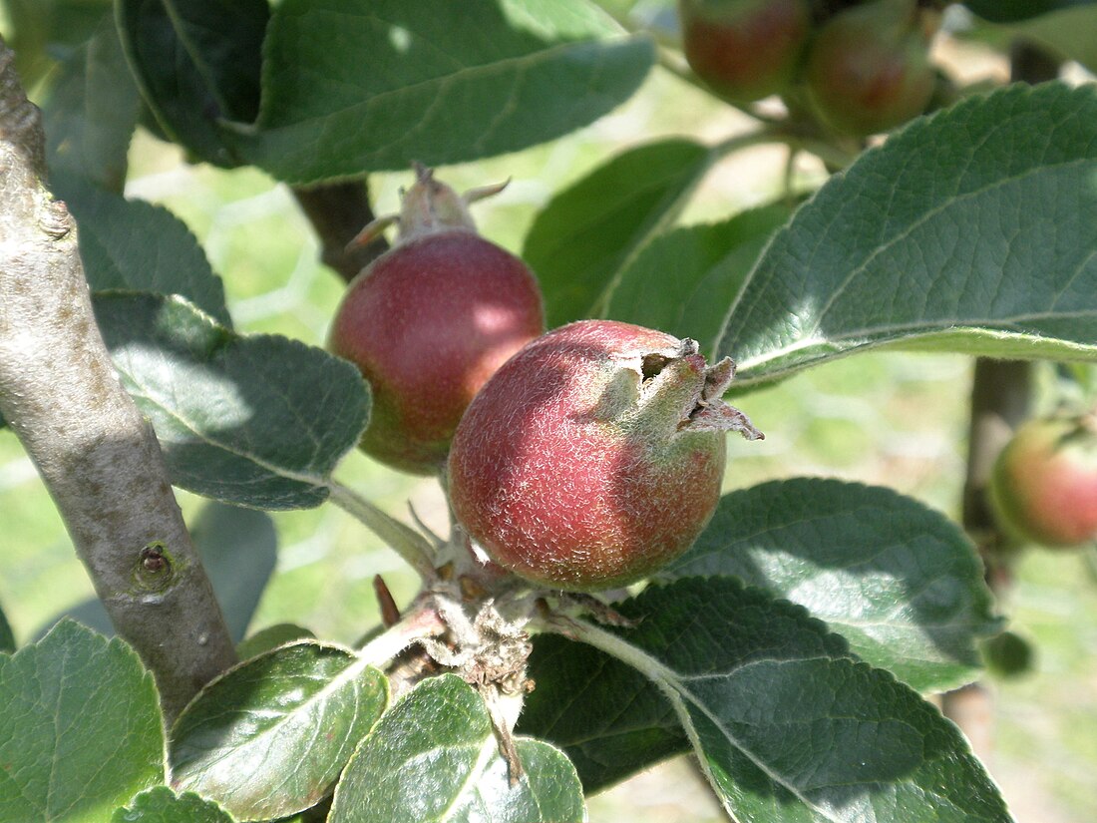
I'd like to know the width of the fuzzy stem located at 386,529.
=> Roughly 0.003 m.
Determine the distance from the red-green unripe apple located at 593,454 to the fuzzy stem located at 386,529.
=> Roughly 0.039 m.
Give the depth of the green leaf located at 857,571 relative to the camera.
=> Roughly 0.218 m.
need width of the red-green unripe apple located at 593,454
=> Roughly 0.031 m.
